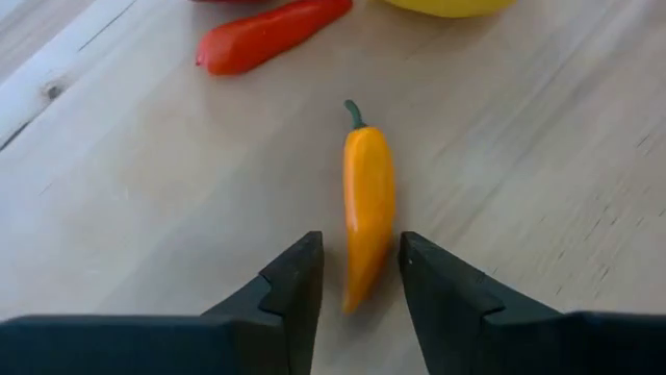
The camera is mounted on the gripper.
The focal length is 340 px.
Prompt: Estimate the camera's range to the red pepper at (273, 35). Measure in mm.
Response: 114 mm.

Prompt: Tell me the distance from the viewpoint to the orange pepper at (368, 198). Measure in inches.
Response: Somewhere near 4 in.

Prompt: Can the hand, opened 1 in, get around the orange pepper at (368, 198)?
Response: yes

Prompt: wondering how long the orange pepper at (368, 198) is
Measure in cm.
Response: Roughly 5 cm at its longest.

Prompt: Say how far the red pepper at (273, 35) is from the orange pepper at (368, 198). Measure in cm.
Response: approx 6 cm

